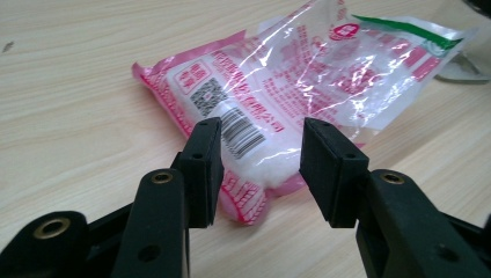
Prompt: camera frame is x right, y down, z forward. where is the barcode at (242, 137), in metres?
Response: (-0.002, -0.001, 0.152)

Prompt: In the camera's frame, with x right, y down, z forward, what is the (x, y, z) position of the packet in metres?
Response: (0.071, -0.054, 0.191)

